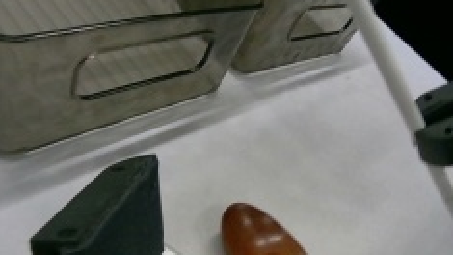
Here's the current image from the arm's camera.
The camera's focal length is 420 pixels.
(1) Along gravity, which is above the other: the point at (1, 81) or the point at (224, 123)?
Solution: point at (1, 81)
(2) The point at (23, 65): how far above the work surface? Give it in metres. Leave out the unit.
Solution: 0.062
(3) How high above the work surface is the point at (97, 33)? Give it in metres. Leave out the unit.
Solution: 0.074
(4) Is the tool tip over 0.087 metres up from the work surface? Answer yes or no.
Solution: Yes
